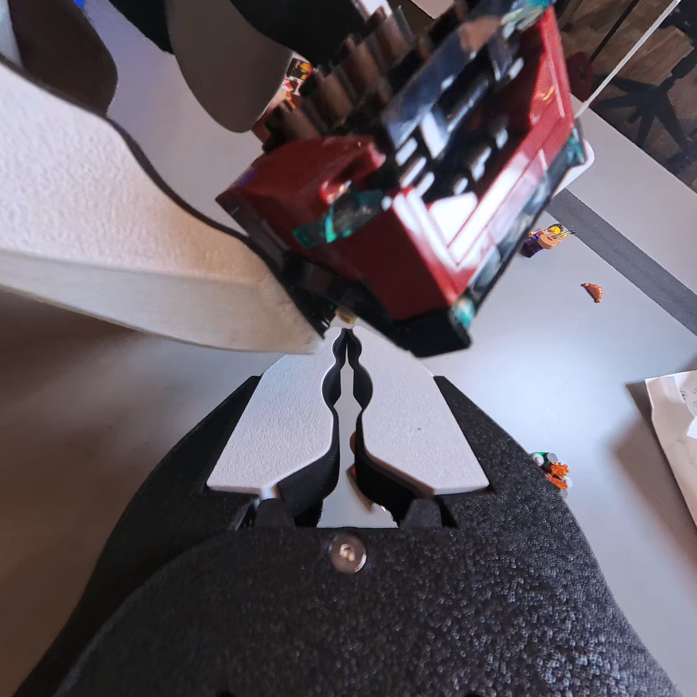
1. How far does the camera sit from pixel (693, 206) (m)?
about 0.340 meters
2. How far does the camera sit from pixel (208, 492) (m)?
about 0.063 meters
3. How far does the camera sit from pixel (3, 35) (m)?
about 0.063 meters
